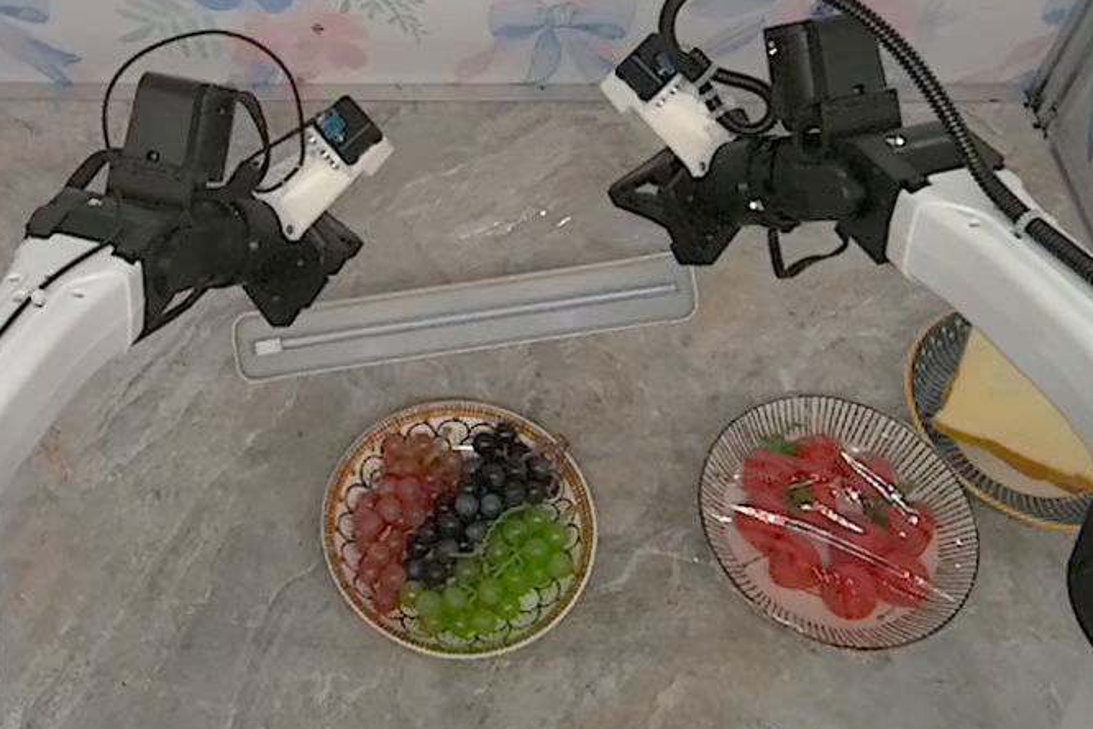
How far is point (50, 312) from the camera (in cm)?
58.3
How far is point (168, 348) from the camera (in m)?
1.048
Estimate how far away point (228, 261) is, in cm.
75.9
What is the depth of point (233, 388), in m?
1.024
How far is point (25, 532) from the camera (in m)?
0.944
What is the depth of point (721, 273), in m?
1.100
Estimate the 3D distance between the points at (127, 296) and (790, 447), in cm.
57.5
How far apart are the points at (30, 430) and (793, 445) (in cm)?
63.5
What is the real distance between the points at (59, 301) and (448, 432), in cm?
45.7
